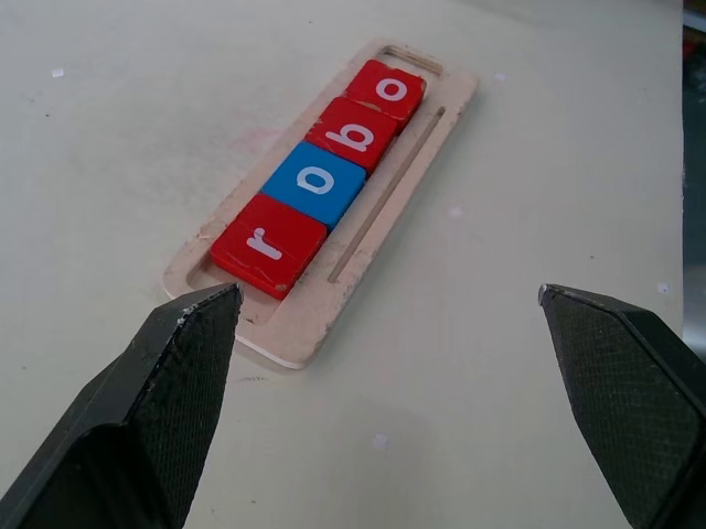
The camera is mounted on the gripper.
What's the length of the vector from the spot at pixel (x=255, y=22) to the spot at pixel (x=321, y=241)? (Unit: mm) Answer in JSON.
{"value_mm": 147}
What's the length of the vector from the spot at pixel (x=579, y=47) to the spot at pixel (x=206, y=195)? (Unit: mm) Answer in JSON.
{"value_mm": 228}
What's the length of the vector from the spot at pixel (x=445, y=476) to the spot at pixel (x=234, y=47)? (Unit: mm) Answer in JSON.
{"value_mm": 216}
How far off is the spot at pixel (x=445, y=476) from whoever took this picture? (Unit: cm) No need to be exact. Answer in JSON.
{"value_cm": 13}
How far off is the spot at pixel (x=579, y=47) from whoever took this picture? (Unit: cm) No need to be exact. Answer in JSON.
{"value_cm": 25}
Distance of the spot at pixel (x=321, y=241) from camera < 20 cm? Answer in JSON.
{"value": true}
